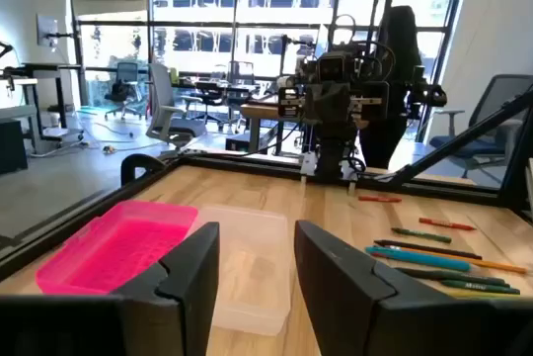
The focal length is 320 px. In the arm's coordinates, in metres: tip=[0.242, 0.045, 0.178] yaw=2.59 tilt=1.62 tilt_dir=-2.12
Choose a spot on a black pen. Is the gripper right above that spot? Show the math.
Black pen: pixel (492, 280)
Where the gripper would land: below the image
Gap right in the image ≈ 0.333 m
Gap up in the image ≈ 0.251 m
Image right, in the arm's axes = (cos(yaw), sin(yaw)) = (cos(2.59), sin(2.59)) = (-0.852, 0.524)
Image up, in the arm's axes = (-sin(yaw), cos(yaw)) = (-0.524, -0.852)
Move = gap right × image right + gap up × image up = 0.333 × (-0.852, 0.524) + 0.251 × (-0.524, -0.852) = (-0.415, -0.039) m
Target = tip + move = (0.242, 0.045) + (-0.415, -0.039) = (-0.173, 0.006) m
Length of the move = √((-0.415)² + (-0.039)²) = 0.417 m
Lined up (within 0.02 m)? 0.417 ≥ 0.02, so no
